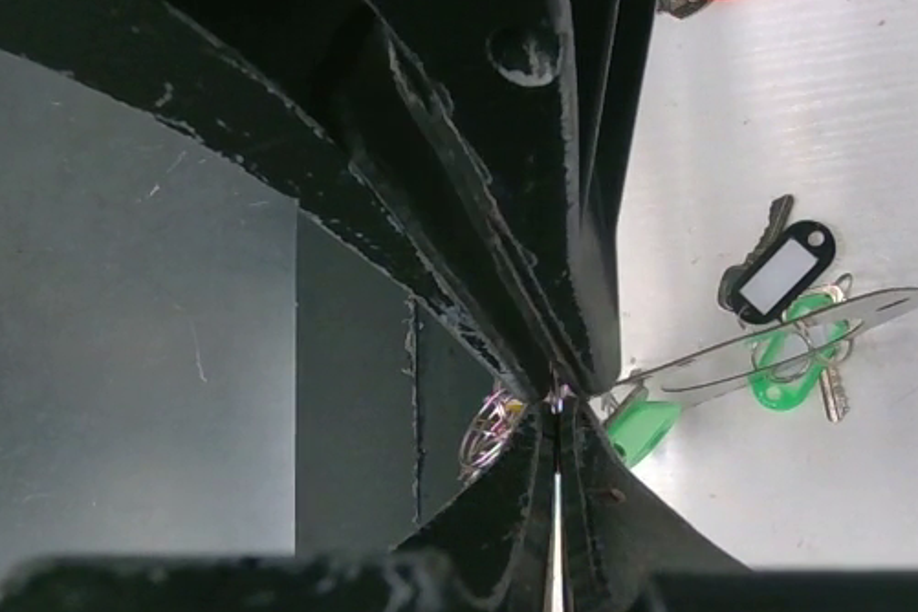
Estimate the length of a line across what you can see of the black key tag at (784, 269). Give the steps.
Real span ≈ 4.9 cm
Endpoints: (739, 318), (825, 227)
Apparent span = √((825 - 739)² + (318 - 227)²) = 125 px
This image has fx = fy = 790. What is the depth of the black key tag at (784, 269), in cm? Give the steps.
Distance = focal length × real span / apparent span = 790 × 4.9 / 125 = 31.0 cm
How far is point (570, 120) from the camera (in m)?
0.097
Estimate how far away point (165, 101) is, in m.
0.087
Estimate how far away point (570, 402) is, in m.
0.142
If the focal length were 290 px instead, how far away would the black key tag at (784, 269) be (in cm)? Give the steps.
Distance = focal length × real span / apparent span = 290 × 4.9 / 125 = 11.4 cm
